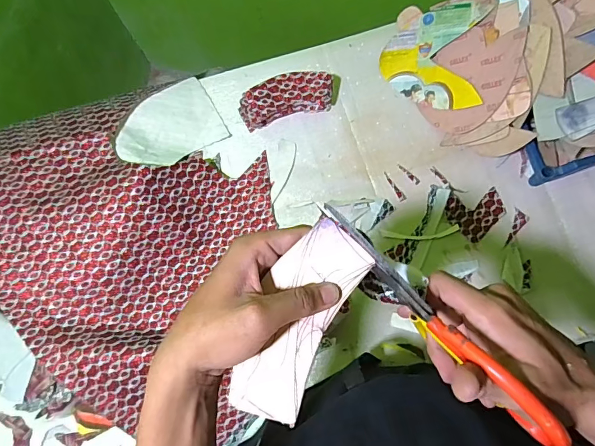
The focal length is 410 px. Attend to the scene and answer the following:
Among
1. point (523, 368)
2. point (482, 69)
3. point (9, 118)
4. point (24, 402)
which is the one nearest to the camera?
point (523, 368)

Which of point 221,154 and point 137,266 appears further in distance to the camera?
point 221,154

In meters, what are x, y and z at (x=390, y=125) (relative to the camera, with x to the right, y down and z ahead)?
(0.159, -0.168, 0.709)

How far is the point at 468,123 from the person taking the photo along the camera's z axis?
2.167 feet

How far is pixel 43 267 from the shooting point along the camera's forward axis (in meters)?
0.60

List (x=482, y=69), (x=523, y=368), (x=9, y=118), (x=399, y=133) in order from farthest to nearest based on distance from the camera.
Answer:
1. (x=9, y=118)
2. (x=399, y=133)
3. (x=482, y=69)
4. (x=523, y=368)

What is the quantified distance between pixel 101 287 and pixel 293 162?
0.35 metres

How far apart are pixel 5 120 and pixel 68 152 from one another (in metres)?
0.53

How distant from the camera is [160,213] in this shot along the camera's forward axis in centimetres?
63.7

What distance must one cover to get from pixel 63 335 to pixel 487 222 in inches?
25.98

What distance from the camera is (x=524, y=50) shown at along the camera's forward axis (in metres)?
0.61

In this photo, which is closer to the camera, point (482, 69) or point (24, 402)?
point (24, 402)

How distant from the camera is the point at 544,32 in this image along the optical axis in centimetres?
59.1

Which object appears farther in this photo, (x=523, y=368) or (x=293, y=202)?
(x=293, y=202)

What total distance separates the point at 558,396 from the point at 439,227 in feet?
1.41

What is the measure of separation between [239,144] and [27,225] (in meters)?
0.34

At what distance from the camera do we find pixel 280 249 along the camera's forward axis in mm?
285

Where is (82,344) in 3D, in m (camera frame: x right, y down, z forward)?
(-0.300, 0.170, 0.577)

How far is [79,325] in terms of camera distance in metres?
0.60

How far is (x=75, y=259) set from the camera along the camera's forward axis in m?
0.60

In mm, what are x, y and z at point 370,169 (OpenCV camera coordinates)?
(122, -90, 693)

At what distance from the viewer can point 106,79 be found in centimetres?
128.7

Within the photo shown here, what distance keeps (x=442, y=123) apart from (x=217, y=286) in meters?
0.55
